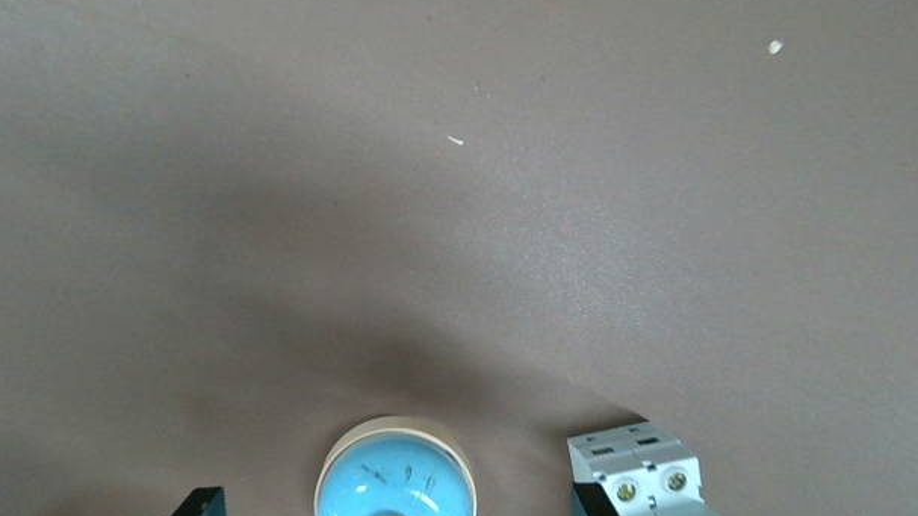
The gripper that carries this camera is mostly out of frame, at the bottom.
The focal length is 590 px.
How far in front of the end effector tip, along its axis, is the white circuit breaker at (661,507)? Approximately 2.9 centimetres.
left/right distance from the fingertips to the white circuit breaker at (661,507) Right by 8.7 centimetres.
